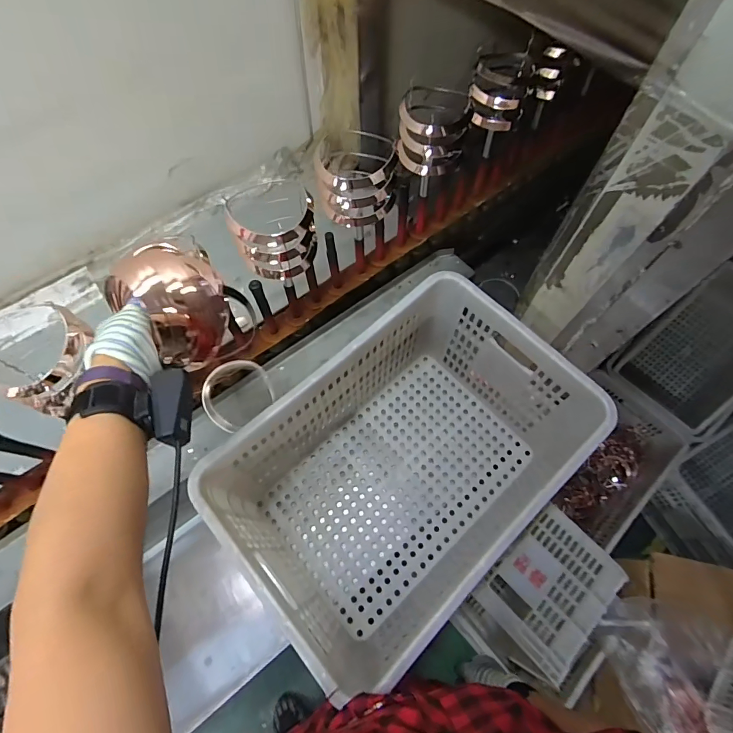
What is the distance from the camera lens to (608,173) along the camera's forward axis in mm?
494

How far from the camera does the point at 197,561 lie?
738 mm

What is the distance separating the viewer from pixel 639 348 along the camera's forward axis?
1.515 m

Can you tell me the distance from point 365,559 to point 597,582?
0.526m

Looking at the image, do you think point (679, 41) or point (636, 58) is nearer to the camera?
point (679, 41)

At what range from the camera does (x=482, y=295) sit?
2.156 feet

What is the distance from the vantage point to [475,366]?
0.819 meters

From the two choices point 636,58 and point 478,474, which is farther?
point 478,474

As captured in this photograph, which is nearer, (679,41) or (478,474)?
(679,41)

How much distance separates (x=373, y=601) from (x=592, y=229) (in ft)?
2.251

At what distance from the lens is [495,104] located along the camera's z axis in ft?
2.325

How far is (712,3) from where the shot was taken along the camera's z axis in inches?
13.27

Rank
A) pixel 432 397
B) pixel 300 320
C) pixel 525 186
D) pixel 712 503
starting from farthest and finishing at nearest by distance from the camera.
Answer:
pixel 712 503
pixel 525 186
pixel 432 397
pixel 300 320

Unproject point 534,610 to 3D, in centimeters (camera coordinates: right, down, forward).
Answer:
(35.0, 50.8, 85.5)

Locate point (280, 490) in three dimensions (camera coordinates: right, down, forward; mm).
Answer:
(-167, 241, 794)

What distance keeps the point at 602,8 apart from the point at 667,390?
1.495 m

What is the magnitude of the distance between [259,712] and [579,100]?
5.722 feet

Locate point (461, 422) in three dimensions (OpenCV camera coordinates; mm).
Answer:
(199, 118, 862)

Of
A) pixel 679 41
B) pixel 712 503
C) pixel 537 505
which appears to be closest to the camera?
pixel 679 41

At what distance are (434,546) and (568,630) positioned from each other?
0.365m

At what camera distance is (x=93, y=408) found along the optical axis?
347 mm

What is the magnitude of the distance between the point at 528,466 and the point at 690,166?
57.4 centimetres

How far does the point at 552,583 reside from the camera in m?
0.881
